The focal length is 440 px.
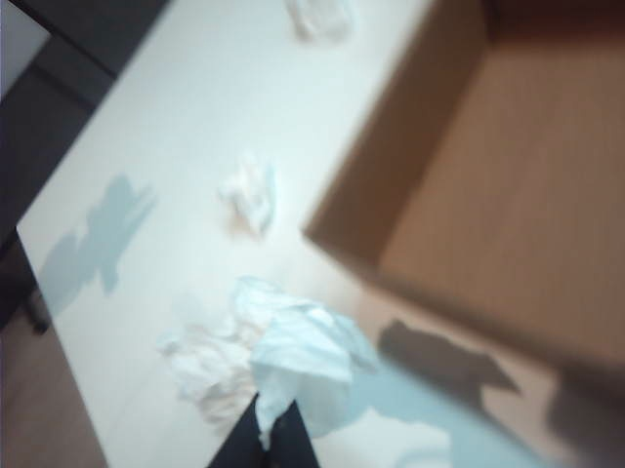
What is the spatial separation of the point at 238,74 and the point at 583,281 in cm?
42.5

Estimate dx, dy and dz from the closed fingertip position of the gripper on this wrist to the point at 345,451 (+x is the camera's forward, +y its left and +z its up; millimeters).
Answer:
(131, -23, -74)

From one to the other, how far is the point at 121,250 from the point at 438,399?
1.284ft

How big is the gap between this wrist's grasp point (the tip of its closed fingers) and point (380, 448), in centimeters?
14.4

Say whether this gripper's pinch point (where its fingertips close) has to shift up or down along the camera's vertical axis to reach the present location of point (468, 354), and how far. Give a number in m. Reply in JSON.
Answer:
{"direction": "down", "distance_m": 0.021}

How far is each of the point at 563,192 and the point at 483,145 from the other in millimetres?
56

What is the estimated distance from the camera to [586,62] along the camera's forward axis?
24.1 centimetres

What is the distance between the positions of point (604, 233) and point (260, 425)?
0.595 ft

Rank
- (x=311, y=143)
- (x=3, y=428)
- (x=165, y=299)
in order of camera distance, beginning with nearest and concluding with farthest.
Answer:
(x=311, y=143)
(x=165, y=299)
(x=3, y=428)

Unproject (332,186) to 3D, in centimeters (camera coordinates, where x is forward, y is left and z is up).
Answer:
(23.0, -0.7, 2.4)

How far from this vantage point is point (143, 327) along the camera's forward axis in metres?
0.390

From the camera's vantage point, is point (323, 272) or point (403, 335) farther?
point (323, 272)

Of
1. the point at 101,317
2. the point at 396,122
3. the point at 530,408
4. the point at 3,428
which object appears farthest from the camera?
the point at 3,428

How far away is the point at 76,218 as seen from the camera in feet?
2.017

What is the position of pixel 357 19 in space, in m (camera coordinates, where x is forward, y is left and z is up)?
(0.403, -0.036, 0.193)

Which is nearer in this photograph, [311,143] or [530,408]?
[530,408]

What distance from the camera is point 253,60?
0.499 m

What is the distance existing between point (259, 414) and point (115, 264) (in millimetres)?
443

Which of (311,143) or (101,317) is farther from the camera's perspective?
(101,317)

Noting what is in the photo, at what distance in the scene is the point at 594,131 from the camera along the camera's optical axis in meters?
0.221

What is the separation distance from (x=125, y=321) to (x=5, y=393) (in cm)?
155.2

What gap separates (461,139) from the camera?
0.268 m

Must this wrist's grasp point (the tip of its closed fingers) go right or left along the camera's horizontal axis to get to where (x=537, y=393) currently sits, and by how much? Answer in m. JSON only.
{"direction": "right", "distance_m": 0.102}

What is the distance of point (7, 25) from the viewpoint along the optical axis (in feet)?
2.685

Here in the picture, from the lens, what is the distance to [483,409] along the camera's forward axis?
7.78 inches

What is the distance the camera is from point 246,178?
1.311ft

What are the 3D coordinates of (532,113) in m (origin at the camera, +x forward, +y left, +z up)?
(0.247, -0.119, 0.066)
